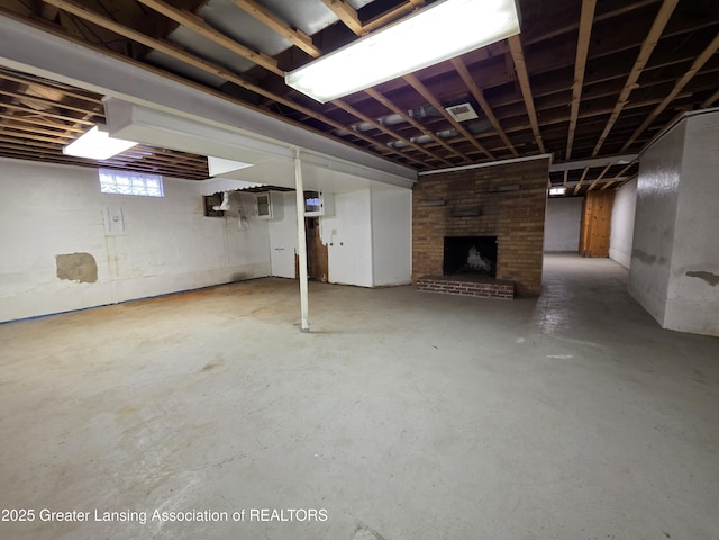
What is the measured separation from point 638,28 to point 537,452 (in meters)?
2.97

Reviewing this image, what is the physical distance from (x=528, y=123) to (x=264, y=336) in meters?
4.31

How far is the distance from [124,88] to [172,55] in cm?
46

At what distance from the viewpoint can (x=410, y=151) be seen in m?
4.82

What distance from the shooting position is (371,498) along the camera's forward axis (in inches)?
57.6

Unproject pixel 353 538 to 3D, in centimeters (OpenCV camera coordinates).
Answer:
(-3, 118, 128)

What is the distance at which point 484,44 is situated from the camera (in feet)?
6.07

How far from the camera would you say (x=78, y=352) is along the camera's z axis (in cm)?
338

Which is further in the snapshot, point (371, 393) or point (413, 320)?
point (413, 320)

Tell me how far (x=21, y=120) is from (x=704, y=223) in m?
7.74

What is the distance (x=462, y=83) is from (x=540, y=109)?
1.13 m

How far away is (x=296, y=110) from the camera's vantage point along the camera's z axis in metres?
3.29

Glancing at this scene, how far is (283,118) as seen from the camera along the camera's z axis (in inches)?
126

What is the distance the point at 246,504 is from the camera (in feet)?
4.76

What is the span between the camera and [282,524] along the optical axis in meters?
1.35

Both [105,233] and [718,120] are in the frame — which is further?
[105,233]

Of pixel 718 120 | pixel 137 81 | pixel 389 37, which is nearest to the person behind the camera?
pixel 389 37

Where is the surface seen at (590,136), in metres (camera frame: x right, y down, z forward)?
(3.46, -1.99, 4.34)

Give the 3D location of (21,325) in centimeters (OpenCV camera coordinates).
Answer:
(-525, 86, 450)

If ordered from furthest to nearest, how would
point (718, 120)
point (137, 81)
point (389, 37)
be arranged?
point (718, 120)
point (137, 81)
point (389, 37)

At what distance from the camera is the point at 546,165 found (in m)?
5.16

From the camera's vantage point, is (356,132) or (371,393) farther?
(356,132)

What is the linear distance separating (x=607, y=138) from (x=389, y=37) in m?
4.51
